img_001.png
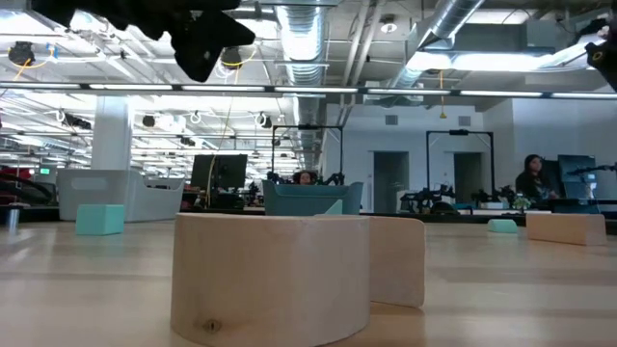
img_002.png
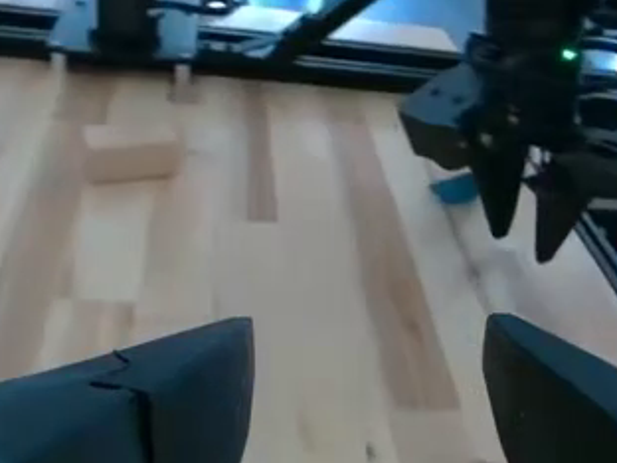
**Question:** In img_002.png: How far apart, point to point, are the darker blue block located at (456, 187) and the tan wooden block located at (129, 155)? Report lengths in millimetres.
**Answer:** 246 mm

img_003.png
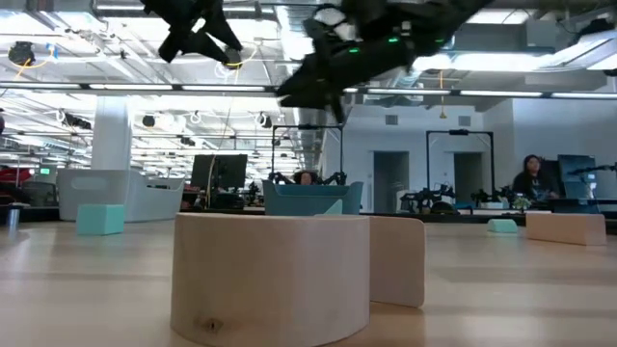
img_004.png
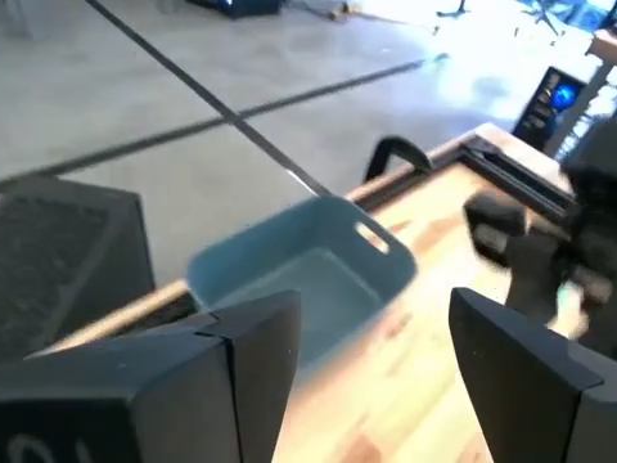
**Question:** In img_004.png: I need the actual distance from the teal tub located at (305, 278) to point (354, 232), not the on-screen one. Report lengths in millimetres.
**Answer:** 77 mm

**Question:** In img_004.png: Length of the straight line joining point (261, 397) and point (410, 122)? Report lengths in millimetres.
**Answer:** 2602 mm

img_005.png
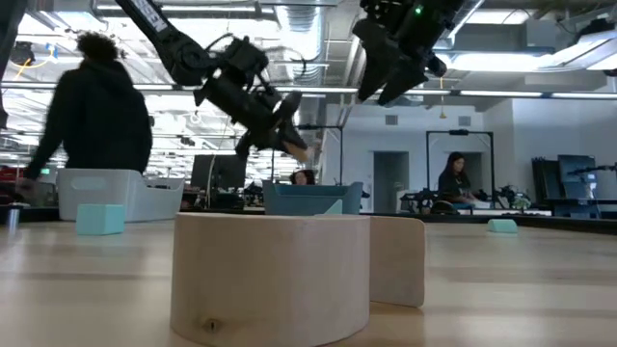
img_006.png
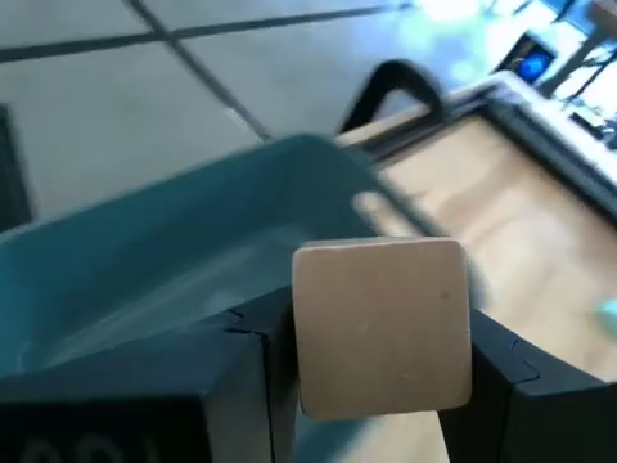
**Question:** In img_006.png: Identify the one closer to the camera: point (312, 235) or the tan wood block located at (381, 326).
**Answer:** the tan wood block located at (381, 326)

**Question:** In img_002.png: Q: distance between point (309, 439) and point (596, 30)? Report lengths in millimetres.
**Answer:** 267 mm

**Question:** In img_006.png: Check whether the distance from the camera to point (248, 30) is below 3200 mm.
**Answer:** yes

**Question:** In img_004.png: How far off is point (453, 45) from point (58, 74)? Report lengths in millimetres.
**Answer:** 3004 mm

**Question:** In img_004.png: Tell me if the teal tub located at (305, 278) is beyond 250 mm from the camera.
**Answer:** yes

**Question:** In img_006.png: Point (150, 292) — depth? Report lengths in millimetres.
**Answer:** 229 mm

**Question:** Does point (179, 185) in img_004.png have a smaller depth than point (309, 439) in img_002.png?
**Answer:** no

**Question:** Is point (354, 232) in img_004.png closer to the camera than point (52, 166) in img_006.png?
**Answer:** yes

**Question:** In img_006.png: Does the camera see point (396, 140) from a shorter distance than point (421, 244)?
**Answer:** no

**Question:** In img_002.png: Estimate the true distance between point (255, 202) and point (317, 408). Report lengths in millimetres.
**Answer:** 176 mm

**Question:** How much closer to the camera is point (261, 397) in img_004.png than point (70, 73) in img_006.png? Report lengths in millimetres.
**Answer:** 1431 mm

